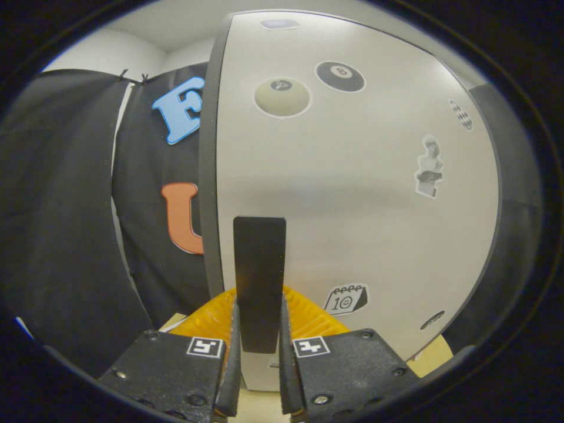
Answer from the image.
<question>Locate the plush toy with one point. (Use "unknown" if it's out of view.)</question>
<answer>unknown</answer>
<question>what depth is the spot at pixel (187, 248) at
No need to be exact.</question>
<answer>Approx. 25 inches</answer>
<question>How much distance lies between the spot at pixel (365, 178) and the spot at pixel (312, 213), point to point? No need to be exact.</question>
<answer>Approx. 2 inches</answer>
